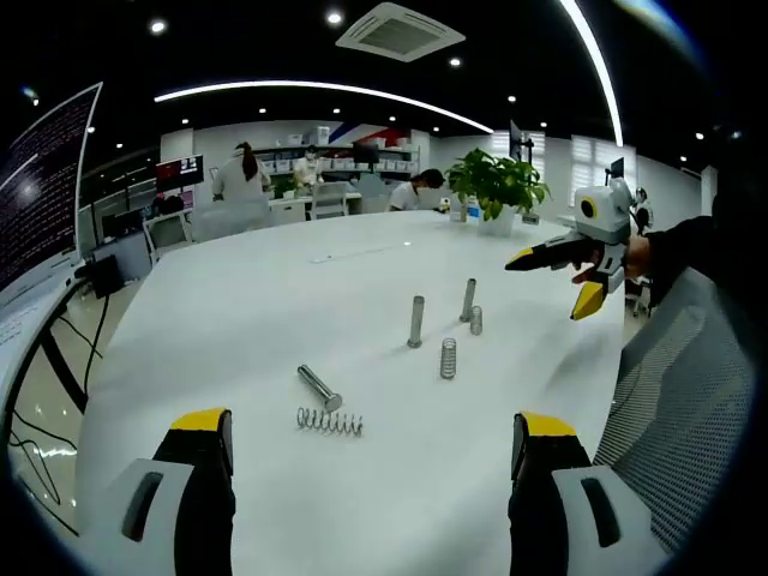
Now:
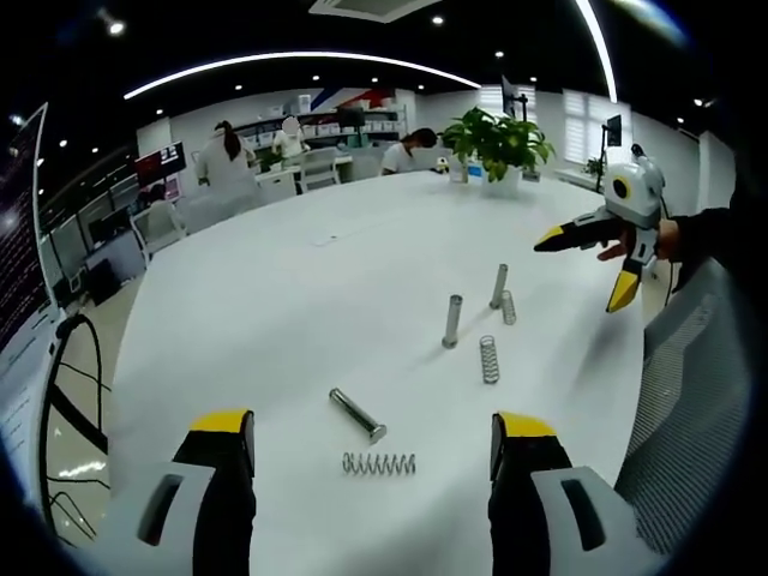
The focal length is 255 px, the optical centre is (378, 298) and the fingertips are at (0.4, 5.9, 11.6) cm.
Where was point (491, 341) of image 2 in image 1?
[452, 343]
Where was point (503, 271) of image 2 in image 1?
[472, 285]
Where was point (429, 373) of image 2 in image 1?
[391, 365]
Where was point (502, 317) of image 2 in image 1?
[469, 328]
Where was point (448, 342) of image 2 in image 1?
[412, 343]
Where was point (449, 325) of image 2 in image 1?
[413, 325]
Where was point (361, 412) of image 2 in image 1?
[321, 382]
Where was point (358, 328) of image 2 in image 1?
[335, 327]
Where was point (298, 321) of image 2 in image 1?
[284, 319]
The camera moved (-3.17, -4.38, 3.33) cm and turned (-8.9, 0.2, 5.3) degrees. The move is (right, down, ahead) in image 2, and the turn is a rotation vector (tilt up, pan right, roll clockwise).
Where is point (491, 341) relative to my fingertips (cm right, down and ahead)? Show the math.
In image 1: (452, 343)
Lens distortion: small
With the camera's turn undone = (452, 343) rotated by (8.9, -0.2, -5.3) degrees = (452, 296)
Disparity in y = 296 − 341 = -45 px
Pixels from centre = 296 − 298 = -2 px
Depth = (focal length × move down − pixels from centre × move ahead) / disparity = (255 × (-4.38) − (-2) × 3.33) / (-45) = (-1116.9 − (-6.66)) / (-45) = -1110.24 / (-45) = 24.7 cm
Right of the camera ≈ 11.9 cm
Down from the camera ≈ 4.6 cm
Offset = (right, down, depth) − fingertips = (11.9, 4.6, 24.7) − (0.4, 5.9, 11.6) = (11.5, -1.3, 13.1) cm
Between the fingers? no
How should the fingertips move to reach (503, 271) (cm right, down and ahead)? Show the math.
In image 1: (472, 285)
Lens distortion: small
With the camera's turn undone = (472, 285) rotated by (8.9, -0.2, -5.3) degrees = (470, 236)
Disparity in y = 236 − 271 = -35 px
Pixels from centre = 236 − 298 = -62 px
Depth = (focal length × move down − pixels from centre × move ahead) / disparity = (255 × (-4.38) − (-62) × 3.33) / (-35) = (-1116.9 − (-206.46)) / (-35) = -910.44 / (-35) = 26.0 cm
Right of the camera ≈ 14.0 cm
Down from the camera ≈ -3.0 cm
Offset = (right, down, depth) − fingertips = (14.0, -3.0, 26.0) − (0.4, 5.9, 11.6) = (13.6, -8.9, 14.4) cm
Between the fingers? no
